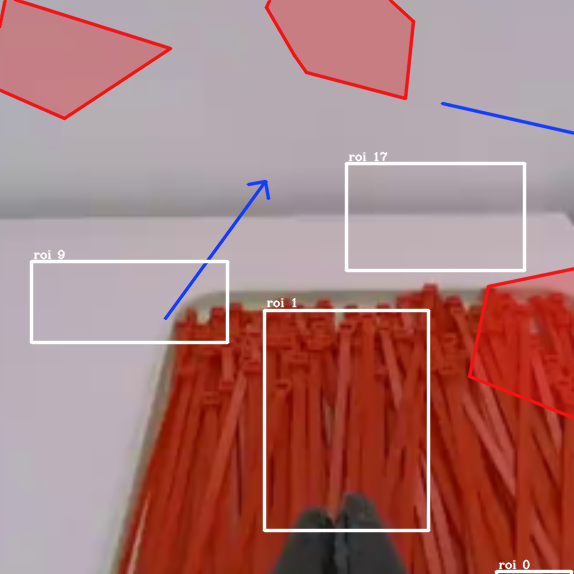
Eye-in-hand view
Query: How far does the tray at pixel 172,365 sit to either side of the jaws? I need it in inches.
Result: 4 inches to the left
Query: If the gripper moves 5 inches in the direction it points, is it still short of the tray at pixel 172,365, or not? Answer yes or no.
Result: yes
